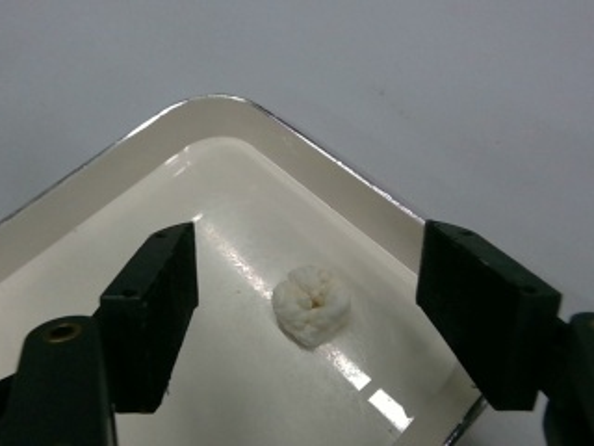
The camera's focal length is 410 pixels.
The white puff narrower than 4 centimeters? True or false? True
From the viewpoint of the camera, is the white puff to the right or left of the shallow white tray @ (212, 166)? Right
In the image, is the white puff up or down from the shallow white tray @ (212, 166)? Down
